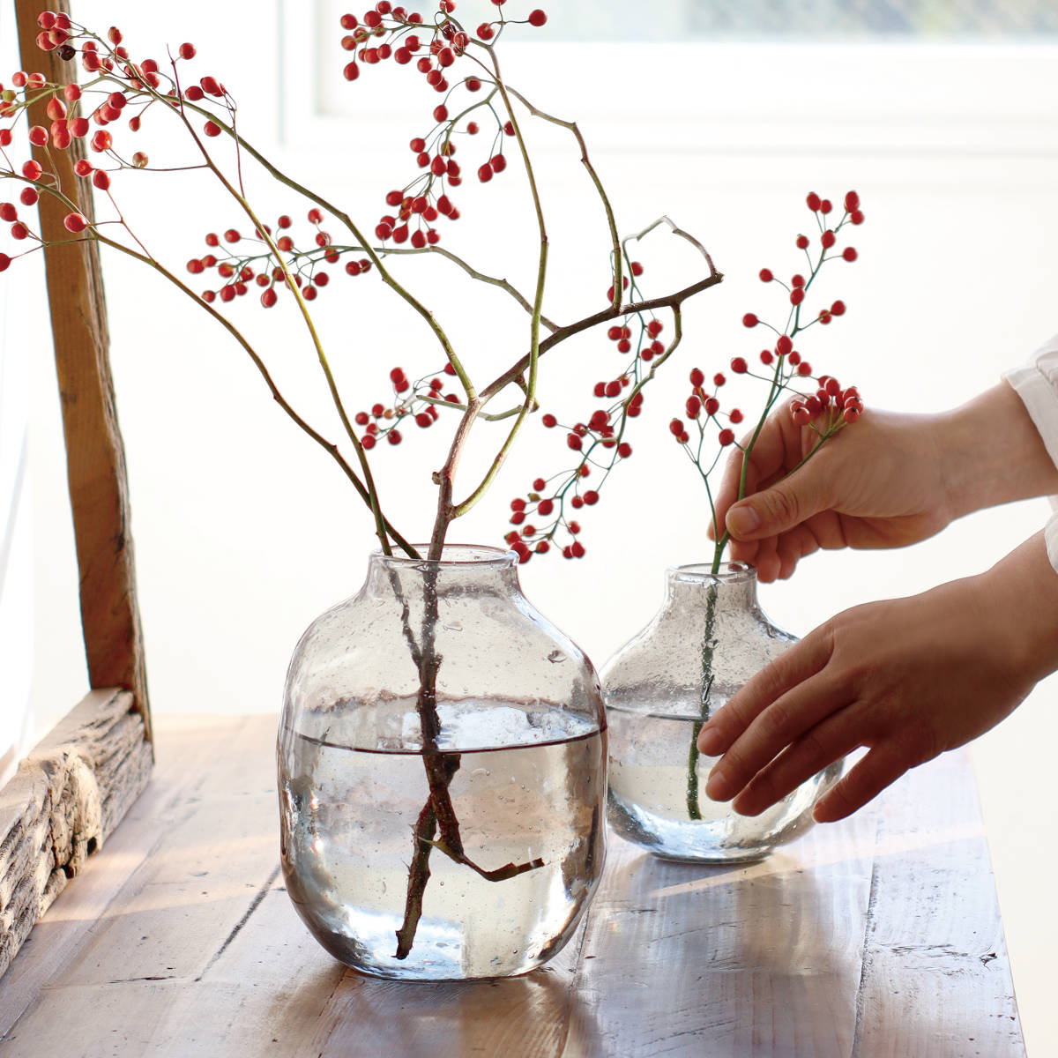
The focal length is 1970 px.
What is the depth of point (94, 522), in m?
1.20
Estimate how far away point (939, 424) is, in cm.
127.7
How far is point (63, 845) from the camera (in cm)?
104.5
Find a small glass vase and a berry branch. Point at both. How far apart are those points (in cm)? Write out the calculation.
Small glass vase: at (440, 773), depth ≈ 88.8 cm
Berry branch: at (778, 382), depth ≈ 105.5 cm
Gap in the image plane ≈ 25.7 cm
Depth gap = 105.5 − 88.8 = 16.7 cm
Distance = √(gap in the image plane² + depth gap²) = √(25.7² + 16.7²) = 30.6 cm
